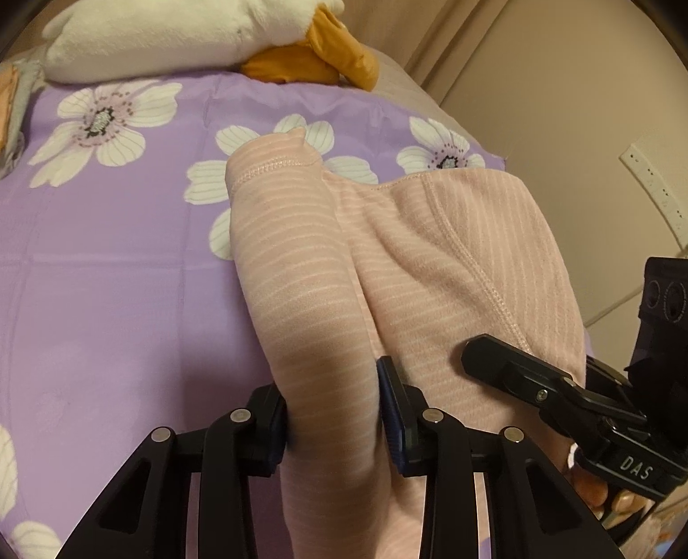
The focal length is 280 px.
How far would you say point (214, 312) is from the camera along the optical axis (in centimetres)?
17.6

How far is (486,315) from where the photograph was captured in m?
0.108

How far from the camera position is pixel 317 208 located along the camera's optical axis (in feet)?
0.387

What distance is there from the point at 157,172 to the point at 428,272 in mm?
284

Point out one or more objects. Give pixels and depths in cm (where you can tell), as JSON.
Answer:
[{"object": "pink striped garment", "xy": [386, 264], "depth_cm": 14.0}, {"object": "purple bedspread", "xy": [96, 300]}]

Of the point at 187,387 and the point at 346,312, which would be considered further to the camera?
the point at 187,387

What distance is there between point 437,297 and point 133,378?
0.593ft

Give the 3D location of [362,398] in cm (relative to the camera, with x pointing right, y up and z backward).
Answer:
(0.6, -4.0, -8.8)

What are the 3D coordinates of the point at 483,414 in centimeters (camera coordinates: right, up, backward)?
(6.3, -6.0, -10.1)

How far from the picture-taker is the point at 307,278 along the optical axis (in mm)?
99

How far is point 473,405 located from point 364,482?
0.060 m

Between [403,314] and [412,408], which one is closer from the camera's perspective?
[412,408]

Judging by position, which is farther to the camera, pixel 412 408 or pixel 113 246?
pixel 113 246

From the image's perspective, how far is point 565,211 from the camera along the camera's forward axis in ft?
2.403

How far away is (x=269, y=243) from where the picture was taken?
10.5 centimetres

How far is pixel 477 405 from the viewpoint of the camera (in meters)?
0.104

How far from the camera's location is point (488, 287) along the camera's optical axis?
0.111 metres

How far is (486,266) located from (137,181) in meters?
0.310
